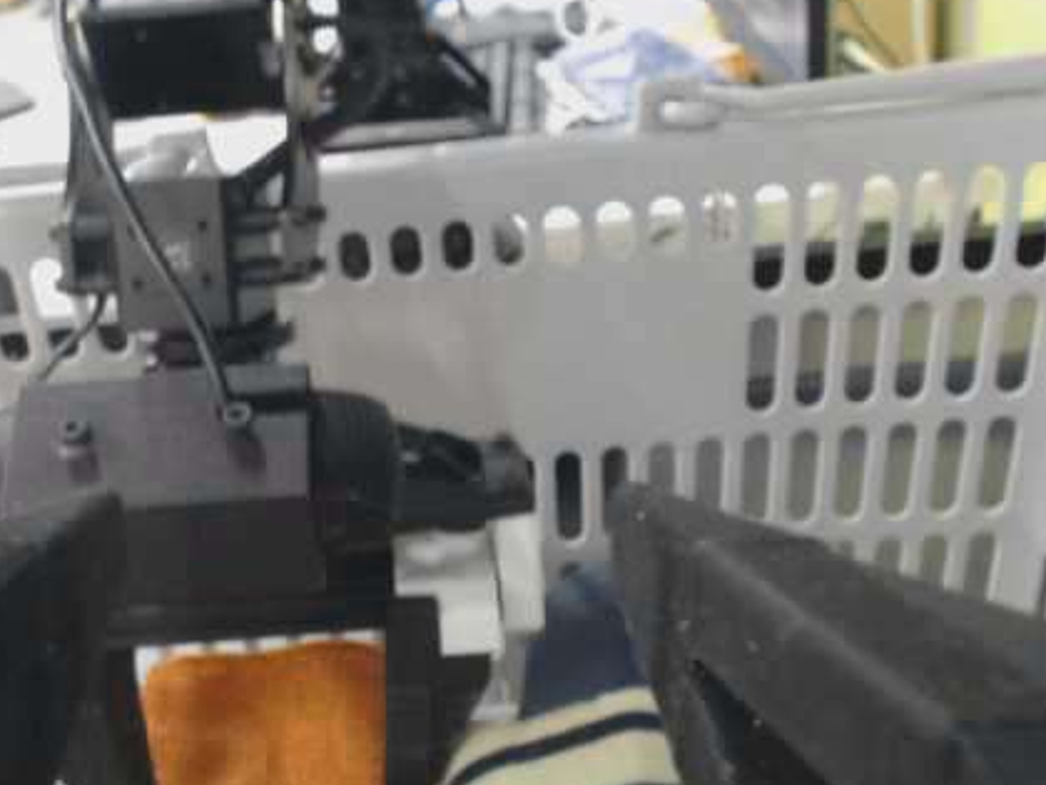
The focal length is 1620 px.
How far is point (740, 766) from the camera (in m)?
0.133
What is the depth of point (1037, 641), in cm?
10.2
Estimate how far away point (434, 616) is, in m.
0.322
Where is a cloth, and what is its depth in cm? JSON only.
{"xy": [265, 741], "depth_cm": 36.3}
